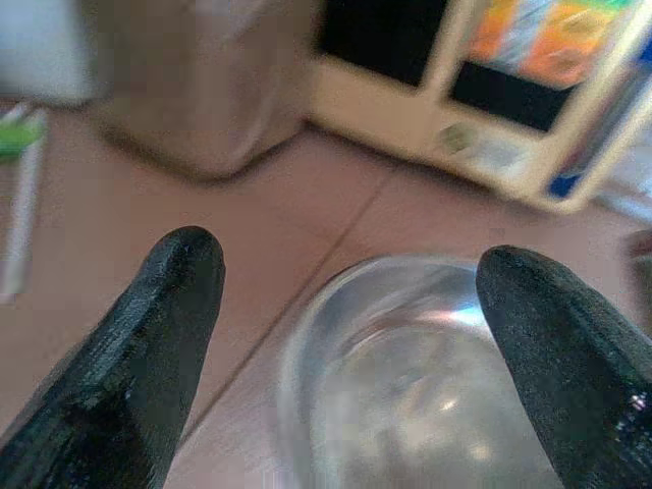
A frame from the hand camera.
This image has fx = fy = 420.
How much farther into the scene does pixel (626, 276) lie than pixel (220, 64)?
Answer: 7.6 centimetres.
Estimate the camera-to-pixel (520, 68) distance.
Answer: 25.2 centimetres.
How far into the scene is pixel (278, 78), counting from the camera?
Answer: 24.4 centimetres.
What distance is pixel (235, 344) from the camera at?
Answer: 18.9 centimetres.
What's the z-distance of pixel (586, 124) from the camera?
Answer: 25.8 centimetres.
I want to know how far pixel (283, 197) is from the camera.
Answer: 27.3 centimetres.
